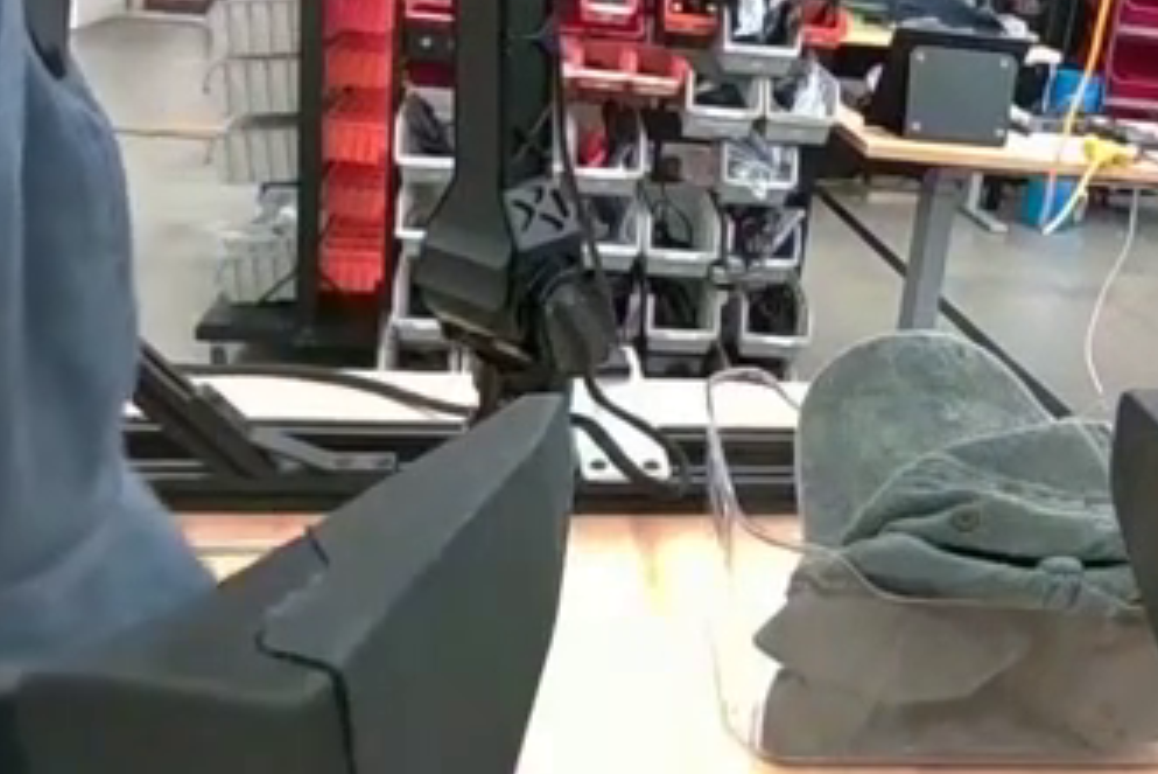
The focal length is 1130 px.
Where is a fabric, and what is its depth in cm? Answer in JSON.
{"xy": [956, 639], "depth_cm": 43.3}
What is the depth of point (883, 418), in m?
0.527
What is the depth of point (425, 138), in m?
2.174
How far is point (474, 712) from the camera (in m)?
0.078
